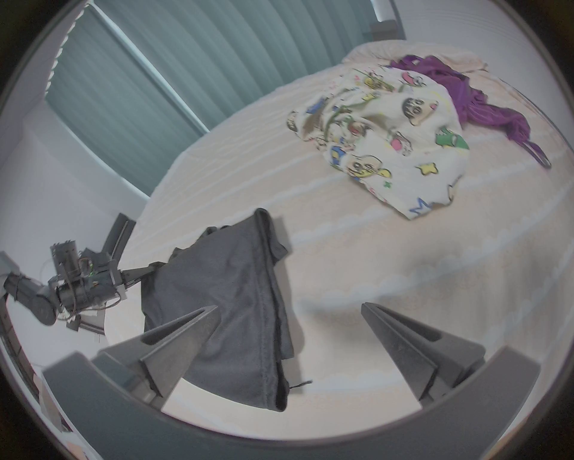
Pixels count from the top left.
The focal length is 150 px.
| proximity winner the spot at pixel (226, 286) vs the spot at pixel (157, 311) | the spot at pixel (226, 286) |
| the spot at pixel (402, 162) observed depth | 5.2 inches |
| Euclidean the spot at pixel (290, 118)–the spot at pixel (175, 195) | 20.6 inches |
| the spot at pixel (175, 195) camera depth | 20.7 inches |
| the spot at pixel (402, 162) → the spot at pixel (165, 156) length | 86.2 inches |
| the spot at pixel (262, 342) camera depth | 5.0 inches |
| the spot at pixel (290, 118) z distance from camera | 10.6 inches |
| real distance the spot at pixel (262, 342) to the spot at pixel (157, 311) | 8.4 inches |
